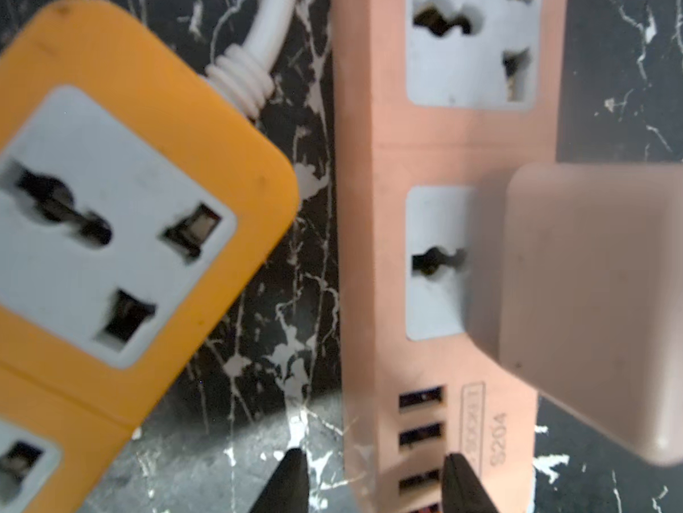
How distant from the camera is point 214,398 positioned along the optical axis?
108 millimetres

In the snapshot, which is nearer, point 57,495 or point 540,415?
point 57,495

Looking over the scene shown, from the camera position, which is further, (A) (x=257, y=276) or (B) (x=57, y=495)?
(A) (x=257, y=276)

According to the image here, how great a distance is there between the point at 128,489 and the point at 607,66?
191 mm

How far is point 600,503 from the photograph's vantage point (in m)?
0.161

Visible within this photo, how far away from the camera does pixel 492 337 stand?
8.0 cm

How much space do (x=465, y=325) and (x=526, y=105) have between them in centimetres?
4.9

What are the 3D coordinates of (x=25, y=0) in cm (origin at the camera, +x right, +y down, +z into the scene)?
(-6.3, -4.8, 8.5)

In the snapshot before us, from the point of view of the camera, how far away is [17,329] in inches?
2.63

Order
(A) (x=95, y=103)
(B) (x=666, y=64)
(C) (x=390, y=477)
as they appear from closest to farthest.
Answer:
(A) (x=95, y=103) → (C) (x=390, y=477) → (B) (x=666, y=64)

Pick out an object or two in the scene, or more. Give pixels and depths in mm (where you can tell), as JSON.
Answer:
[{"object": "plug", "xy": [612, 302]}, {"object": "pink power strip", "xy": [442, 161], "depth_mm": 79}, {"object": "orange strip", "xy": [110, 53], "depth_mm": 64}]

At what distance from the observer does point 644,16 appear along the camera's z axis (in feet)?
0.410

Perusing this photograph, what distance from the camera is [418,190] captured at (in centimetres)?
7.9

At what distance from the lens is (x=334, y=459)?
12.1 cm

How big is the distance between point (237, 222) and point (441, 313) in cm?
4.7

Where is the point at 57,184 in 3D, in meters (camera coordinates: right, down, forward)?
(-0.046, -0.011, 0.068)

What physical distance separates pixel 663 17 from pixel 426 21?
0.381 ft

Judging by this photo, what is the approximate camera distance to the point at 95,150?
0.215 feet
